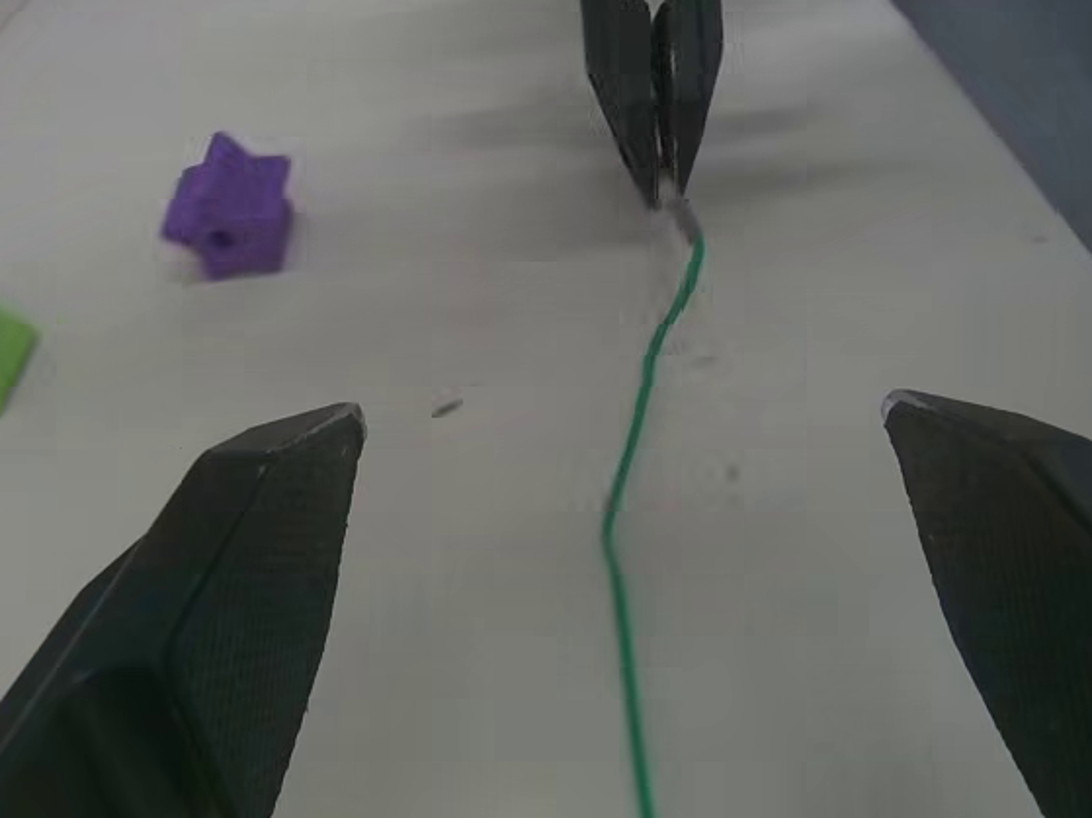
Judging by the image, how wide do you think the purple block is in mm? 34
Please report the distance between the lens and the purple block. Measure in mm. 218
